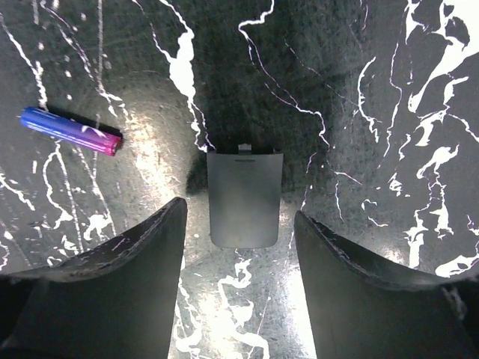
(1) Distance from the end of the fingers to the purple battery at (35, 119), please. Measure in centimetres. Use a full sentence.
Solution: Distance from the claw tips to the purple battery is estimated at 10.7cm.
